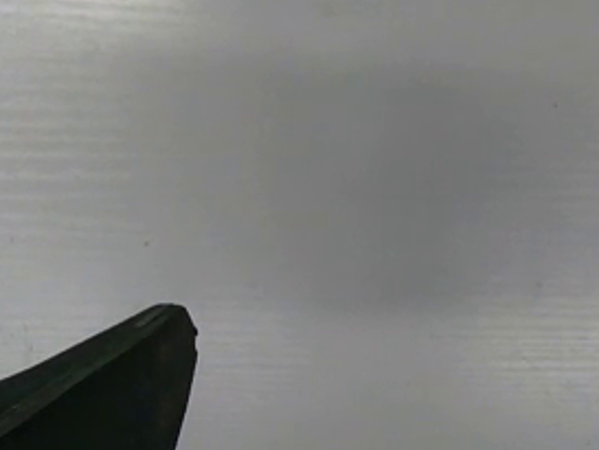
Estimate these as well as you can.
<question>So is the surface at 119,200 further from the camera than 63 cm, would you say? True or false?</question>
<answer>false</answer>
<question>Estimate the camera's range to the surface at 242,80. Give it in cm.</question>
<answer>30.1 cm</answer>
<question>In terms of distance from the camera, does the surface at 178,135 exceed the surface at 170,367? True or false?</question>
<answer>true</answer>
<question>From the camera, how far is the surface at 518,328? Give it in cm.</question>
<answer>33.6 cm</answer>
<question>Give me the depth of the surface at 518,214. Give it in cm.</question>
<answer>32.3 cm</answer>
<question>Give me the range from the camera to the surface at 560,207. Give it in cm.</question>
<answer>32.3 cm</answer>
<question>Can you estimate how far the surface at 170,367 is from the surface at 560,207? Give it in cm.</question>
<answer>21.8 cm</answer>
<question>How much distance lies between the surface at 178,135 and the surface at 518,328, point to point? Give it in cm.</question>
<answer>14.9 cm</answer>
